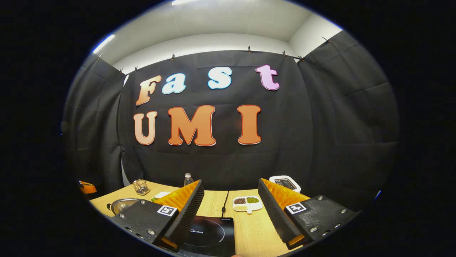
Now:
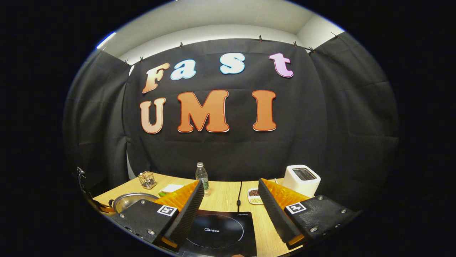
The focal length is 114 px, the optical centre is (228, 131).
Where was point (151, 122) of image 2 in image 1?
[144, 134]
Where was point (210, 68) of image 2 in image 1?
[199, 82]
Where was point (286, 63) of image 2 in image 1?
[273, 75]
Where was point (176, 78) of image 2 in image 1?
[167, 92]
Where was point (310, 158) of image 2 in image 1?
[295, 168]
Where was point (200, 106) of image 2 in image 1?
[188, 121]
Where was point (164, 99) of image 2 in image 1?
[155, 113]
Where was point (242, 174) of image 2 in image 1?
[227, 184]
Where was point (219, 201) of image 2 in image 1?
[206, 208]
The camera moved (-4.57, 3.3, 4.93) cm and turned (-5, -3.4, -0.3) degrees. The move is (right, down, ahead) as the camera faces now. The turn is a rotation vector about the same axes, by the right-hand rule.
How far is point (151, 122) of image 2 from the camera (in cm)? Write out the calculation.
Same point in image 1: (144, 134)
Lens distortion: too large to triangulate
Estimated depth ≈ 73.3 cm
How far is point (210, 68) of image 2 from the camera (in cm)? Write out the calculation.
Same point in image 1: (199, 82)
Lens distortion: too large to triangulate
Estimated depth ≈ 70.2 cm
